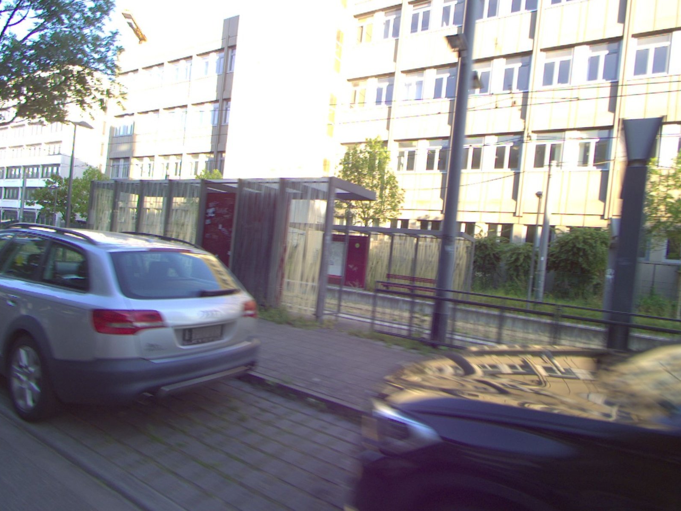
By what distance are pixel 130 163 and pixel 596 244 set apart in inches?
1731

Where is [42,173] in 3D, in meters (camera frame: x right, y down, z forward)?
(-43.96, -11.55, 61.83)

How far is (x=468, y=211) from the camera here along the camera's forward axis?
86.2ft

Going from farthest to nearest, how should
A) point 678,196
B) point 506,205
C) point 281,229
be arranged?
point 506,205 → point 678,196 → point 281,229

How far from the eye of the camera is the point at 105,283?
10.2 feet

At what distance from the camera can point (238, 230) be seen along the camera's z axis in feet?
30.2

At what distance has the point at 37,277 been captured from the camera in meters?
3.52

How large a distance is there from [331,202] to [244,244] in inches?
93.5

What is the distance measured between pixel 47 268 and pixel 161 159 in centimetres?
4402

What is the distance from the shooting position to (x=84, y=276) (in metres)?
3.31

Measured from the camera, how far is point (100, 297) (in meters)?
3.03

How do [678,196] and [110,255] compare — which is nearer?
[110,255]

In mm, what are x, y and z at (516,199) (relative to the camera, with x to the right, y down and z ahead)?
(10399, -3136, 25008)

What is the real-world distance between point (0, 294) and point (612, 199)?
25.7 meters

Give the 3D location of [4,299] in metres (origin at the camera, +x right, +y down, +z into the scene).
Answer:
(-2.84, 0.36, 3.51)

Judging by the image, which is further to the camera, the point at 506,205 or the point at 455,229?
the point at 506,205

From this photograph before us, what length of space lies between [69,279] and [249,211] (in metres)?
6.00

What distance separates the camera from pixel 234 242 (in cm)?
914

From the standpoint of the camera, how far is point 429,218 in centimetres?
2764

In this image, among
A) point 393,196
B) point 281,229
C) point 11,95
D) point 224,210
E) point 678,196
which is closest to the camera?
point 11,95

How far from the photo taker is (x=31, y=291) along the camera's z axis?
3352 mm

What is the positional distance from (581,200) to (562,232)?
3.52m

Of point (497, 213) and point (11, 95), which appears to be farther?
point (497, 213)
